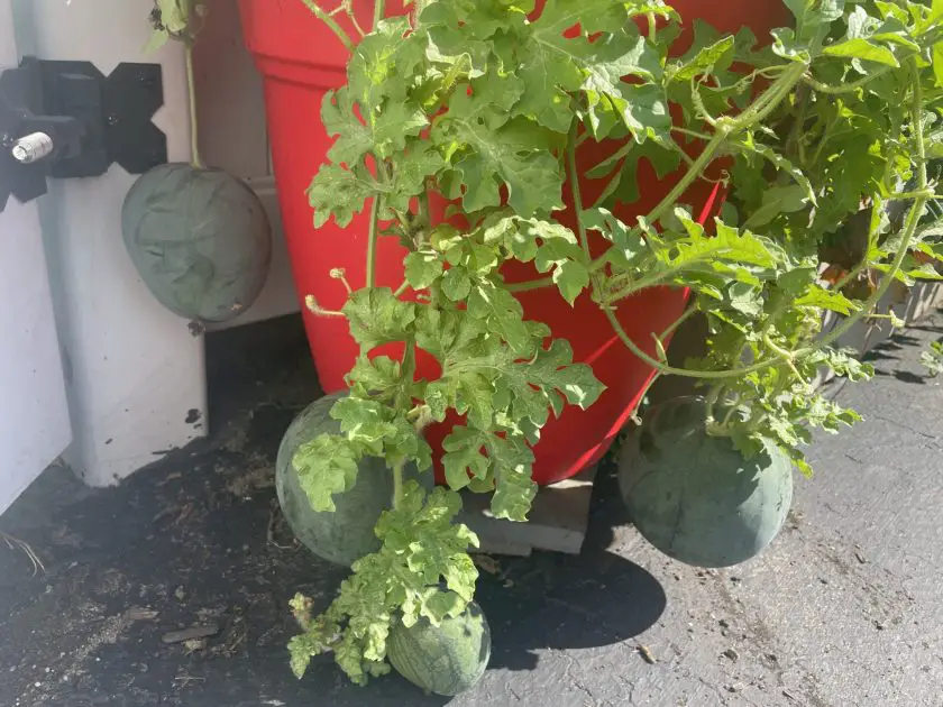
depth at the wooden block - 133cm
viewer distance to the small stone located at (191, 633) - 121cm
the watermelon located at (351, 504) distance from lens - 113cm
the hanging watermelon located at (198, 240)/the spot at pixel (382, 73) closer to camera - the spot at pixel (382, 73)
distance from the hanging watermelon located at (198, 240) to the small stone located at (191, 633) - 43cm
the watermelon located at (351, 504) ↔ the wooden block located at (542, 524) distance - 29cm
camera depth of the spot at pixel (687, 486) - 123cm
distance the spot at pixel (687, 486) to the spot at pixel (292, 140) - 56cm
